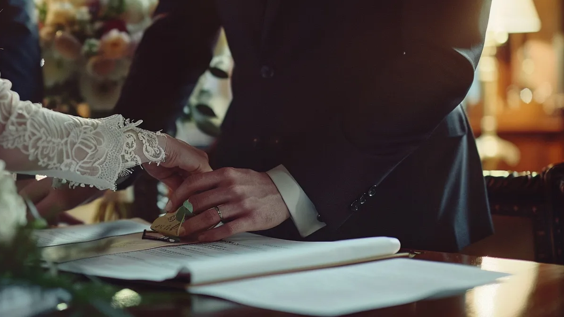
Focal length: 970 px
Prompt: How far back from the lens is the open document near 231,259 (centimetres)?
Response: Close to 91.7 cm.

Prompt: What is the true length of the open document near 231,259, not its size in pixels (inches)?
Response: It measures roughly 13.3 in.

